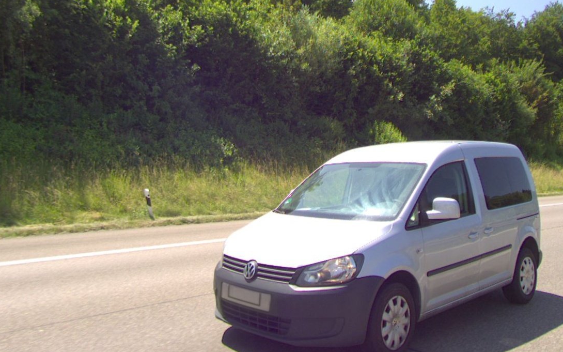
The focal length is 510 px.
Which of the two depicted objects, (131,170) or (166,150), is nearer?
(131,170)

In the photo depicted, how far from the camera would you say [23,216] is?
13846 mm

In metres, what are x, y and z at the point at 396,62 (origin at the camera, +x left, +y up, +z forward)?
(-7.64, 7.31, 34.71)

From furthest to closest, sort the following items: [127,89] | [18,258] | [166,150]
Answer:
[127,89]
[166,150]
[18,258]

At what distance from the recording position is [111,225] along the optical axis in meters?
13.0

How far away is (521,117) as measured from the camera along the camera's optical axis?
162 ft

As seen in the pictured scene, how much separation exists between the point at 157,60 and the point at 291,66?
342 inches

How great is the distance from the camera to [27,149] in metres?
16.5

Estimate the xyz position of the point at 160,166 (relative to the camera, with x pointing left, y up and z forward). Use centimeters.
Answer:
(468, 37, 1957)

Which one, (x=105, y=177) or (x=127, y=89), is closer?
(x=105, y=177)

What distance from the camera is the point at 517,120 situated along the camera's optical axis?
49358mm

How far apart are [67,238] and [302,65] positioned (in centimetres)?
1990

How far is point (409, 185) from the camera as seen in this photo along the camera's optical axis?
632 centimetres

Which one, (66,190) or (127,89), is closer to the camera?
(66,190)

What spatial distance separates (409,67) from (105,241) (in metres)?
28.8

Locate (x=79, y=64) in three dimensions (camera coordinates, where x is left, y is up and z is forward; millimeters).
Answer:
(8248, 4350, 20279)

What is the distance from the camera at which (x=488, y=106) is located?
45.3m

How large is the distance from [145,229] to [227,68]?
558 inches

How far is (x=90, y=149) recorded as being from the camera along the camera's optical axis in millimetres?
18036

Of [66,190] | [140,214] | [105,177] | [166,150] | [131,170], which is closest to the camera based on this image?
[140,214]

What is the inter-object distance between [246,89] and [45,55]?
10.5m

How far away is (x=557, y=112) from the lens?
52.9 m

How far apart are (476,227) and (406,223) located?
3.24ft
